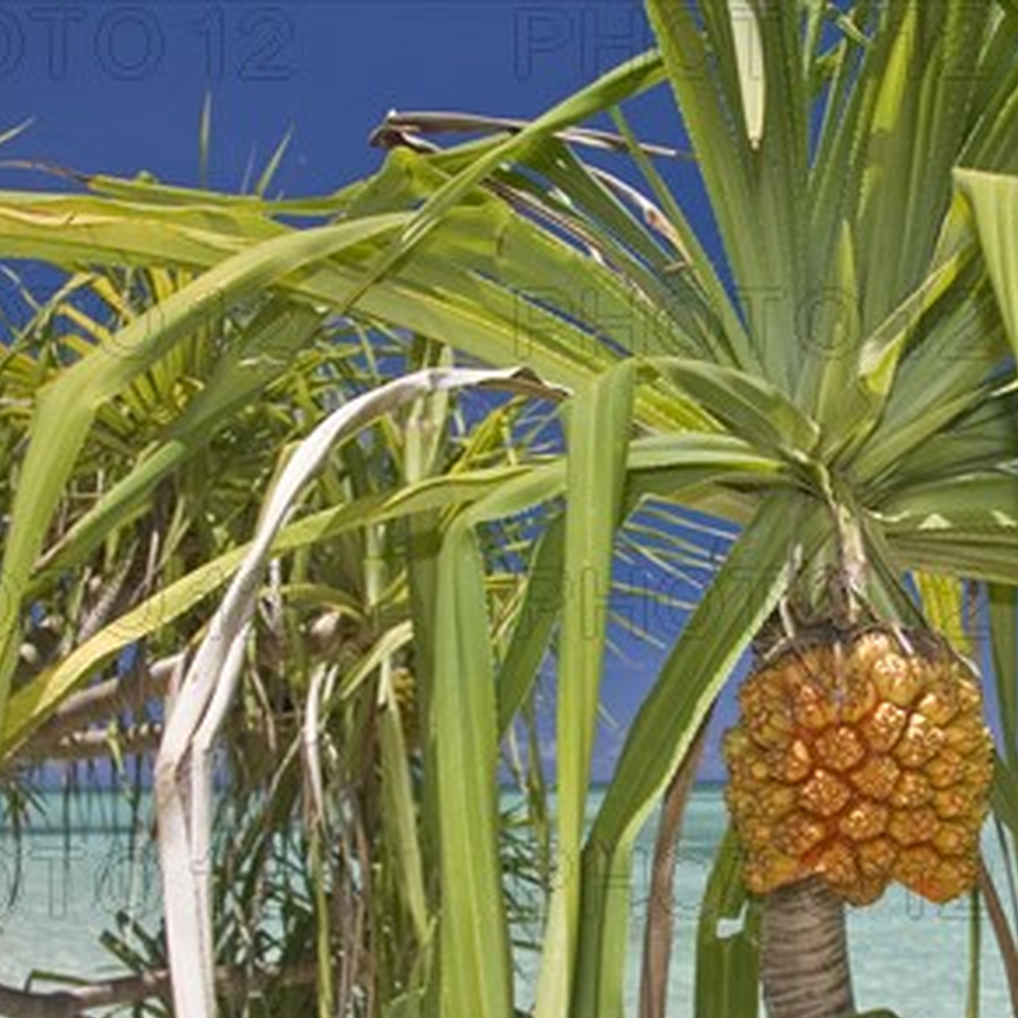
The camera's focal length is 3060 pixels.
The width of the orange pandanus fruit at x=862, y=767 is 18 cm.
Relative to the camera, the orange pandanus fruit at x=862, y=767 sits at a depth of 205 cm.
